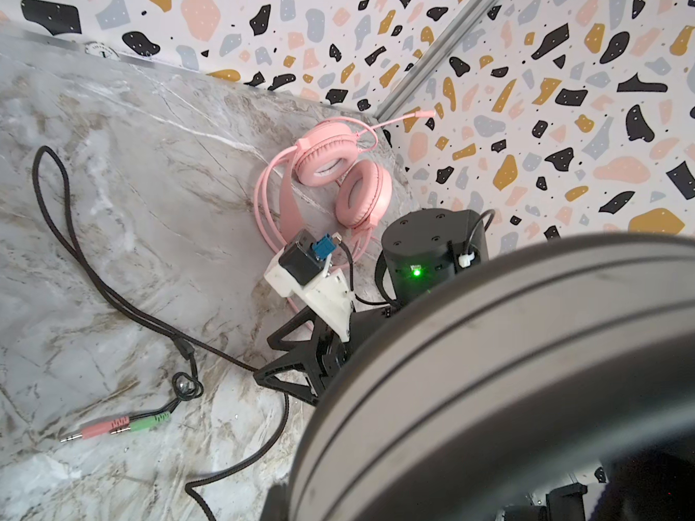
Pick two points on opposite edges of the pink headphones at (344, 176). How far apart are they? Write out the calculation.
True size: about 16.4 cm
Edges: (288, 148), (389, 199)
Apparent size = sqrt((389 - 288)^2 + (199 - 148)^2) = 113 px
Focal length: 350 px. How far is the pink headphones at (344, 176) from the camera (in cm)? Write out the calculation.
Distance from the camera = focal length * true size / apparent size = 350 * 16.4 / 113 = 50.8 cm
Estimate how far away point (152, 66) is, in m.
0.48
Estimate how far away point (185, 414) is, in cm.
33.2
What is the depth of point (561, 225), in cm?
67.8
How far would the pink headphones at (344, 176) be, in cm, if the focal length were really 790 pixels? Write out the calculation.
Distance from the camera = focal length * true size / apparent size = 790 * 16.4 / 113 = 114.7 cm
